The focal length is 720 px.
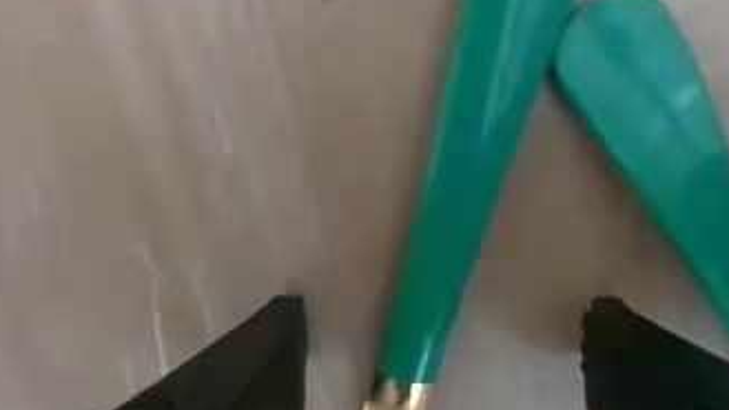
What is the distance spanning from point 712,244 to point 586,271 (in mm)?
17

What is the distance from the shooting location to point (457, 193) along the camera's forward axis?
0.306 feet

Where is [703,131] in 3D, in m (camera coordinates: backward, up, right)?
(-0.090, 0.009, 0.044)

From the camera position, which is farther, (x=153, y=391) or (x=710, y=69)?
(x=710, y=69)

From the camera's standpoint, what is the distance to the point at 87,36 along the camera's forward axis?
90 millimetres

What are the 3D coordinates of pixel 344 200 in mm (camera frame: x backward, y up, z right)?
(-96, 1, -3)

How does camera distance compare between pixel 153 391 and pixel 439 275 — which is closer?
pixel 153 391

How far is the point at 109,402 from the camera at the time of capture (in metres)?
0.102

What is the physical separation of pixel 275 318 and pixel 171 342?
18mm

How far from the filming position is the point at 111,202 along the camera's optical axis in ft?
0.313

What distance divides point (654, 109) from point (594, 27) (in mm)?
13

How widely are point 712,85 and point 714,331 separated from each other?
3.5cm

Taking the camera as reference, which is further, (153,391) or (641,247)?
(641,247)

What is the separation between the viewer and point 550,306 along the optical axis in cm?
10.1

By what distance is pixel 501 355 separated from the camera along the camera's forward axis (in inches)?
4.03

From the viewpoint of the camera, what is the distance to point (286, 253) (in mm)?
98

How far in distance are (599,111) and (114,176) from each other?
0.064 meters

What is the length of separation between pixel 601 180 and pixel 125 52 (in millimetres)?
65

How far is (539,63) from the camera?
8.9cm

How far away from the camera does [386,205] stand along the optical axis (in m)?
0.097

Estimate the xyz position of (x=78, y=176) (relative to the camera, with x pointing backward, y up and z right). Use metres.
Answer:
(-0.094, 0.004, -0.038)
